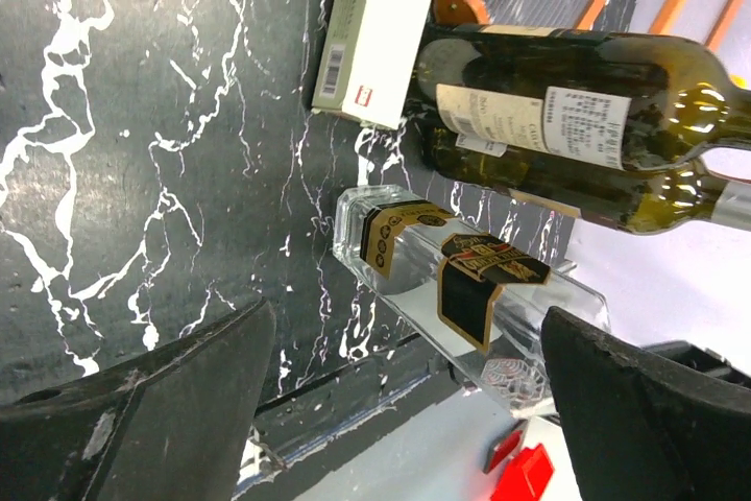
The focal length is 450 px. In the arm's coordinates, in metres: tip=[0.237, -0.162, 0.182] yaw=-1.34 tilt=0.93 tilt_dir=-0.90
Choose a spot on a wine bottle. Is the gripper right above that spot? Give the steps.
Wine bottle: at (623, 101)
Where the gripper would land: (166, 186)
Offset right in the image ≈ 0.163 m
Offset up in the image ≈ 0.043 m
Image right, in the arm's axes = (cos(yaw), sin(yaw)) = (cos(-1.34), sin(-1.34)) = (0.229, -0.973)
Image up, in the arm's axes = (-sin(yaw), cos(yaw)) = (0.973, 0.229)
Move = offset right × image right + offset up × image up = 0.163 × (0.229, -0.973) + 0.043 × (0.973, 0.229) = (0.079, -0.149) m
Target = tip + move = (0.237, -0.162) + (0.079, -0.149) = (0.316, -0.311) m
Length of the move = √(0.079² + (-0.149)²) = 0.169 m
Lined up (within 0.02 m)? 0.169 ≥ 0.02, so no
